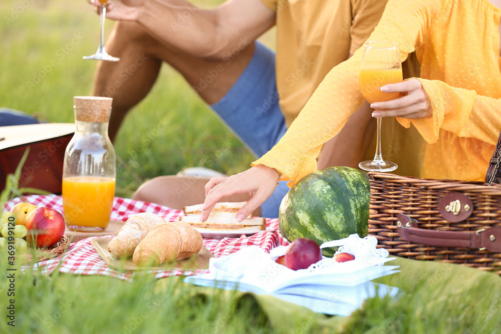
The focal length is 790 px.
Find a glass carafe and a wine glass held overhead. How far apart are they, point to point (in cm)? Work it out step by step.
Glass carafe: pixel (89, 167), depth: about 147.5 cm
Wine glass held overhead: pixel (388, 93), depth: about 140.1 cm
Offset in the image plane: about 56.4 cm
Depth offset = 147.5 - 140.1 = 7.4 cm
Total distance = sqrt(offset in the image plane^2 + depth offset^2) = sqrt(56.4^2 + 7.4^2) = 56.9 cm
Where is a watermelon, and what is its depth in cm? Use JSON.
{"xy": [326, 206], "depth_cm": 133.2}
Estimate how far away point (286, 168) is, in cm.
136.4
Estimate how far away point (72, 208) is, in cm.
146.7
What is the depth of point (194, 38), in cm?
193.2
